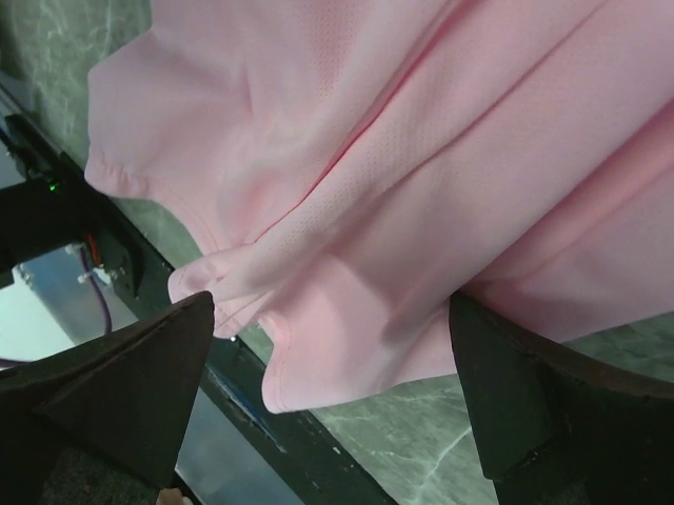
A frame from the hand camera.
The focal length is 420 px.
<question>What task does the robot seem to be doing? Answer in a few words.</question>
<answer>Handling a piece of fabric</answer>
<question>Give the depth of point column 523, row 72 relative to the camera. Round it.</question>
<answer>I'd estimate 9 centimeters.</answer>
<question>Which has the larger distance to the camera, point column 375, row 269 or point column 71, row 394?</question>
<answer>Point column 375, row 269 lies farther out.</answer>
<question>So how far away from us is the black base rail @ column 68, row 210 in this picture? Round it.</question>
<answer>Roughly 34 centimeters from the viewpoint.</answer>
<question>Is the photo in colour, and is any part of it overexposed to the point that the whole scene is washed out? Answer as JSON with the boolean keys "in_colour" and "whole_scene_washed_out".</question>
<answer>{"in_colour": true, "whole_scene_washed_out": false}</answer>
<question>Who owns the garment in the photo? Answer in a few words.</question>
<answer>Can't tell from the photo</answer>
